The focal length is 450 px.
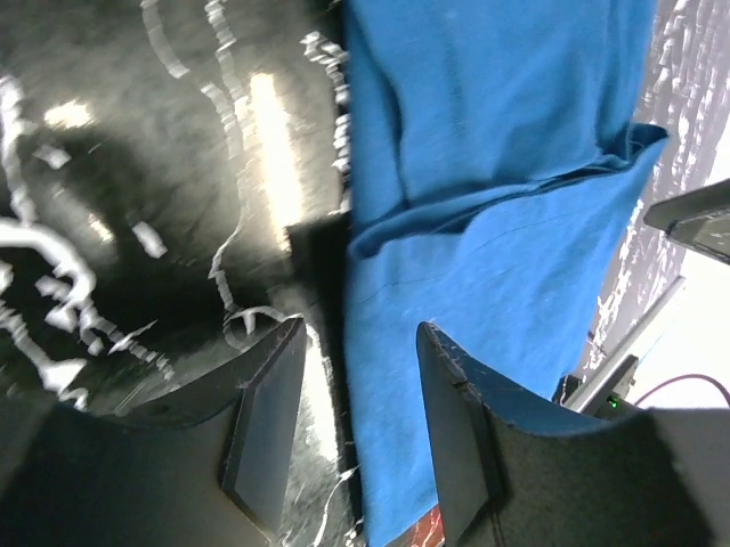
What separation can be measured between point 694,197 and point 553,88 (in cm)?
15.4

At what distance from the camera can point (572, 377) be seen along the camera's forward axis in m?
0.418

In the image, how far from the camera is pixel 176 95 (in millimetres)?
108

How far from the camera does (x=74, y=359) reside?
11.1 centimetres

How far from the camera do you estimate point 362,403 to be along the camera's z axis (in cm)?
18.2

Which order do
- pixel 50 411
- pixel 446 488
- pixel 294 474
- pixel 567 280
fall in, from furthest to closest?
1. pixel 567 280
2. pixel 294 474
3. pixel 446 488
4. pixel 50 411

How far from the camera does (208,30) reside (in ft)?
0.354

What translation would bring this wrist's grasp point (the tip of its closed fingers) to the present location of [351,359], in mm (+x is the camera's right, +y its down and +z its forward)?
(-4, 12, 20)

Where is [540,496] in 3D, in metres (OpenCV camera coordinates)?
(0.021, 0.027, 0.054)

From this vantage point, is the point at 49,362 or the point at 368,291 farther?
the point at 368,291

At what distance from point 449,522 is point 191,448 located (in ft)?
0.227

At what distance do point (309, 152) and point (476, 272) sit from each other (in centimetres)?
9.6

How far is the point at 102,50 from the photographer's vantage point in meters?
0.095

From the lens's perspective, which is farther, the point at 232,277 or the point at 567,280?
the point at 567,280

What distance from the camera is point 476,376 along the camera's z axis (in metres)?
0.097

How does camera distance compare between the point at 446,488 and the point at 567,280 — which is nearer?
the point at 446,488

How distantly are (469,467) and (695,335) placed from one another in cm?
80.4

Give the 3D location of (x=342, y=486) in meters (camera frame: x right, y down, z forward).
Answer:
(-0.011, 0.100, 0.212)

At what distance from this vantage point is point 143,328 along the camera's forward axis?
121mm

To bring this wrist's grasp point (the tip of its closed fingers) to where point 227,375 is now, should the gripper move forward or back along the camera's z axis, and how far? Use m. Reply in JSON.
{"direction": "back", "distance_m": 0.055}

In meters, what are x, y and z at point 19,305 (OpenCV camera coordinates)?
(-0.079, 0.006, 0.100)

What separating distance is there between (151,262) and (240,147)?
0.039 m

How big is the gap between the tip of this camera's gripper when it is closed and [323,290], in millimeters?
24

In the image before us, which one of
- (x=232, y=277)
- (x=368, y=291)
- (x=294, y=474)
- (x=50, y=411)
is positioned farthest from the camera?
(x=294, y=474)

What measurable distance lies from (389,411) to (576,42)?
7.10 inches

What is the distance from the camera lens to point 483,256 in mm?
195

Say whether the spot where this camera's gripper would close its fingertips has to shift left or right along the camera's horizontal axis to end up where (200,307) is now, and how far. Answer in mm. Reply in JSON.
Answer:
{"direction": "left", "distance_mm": 47}
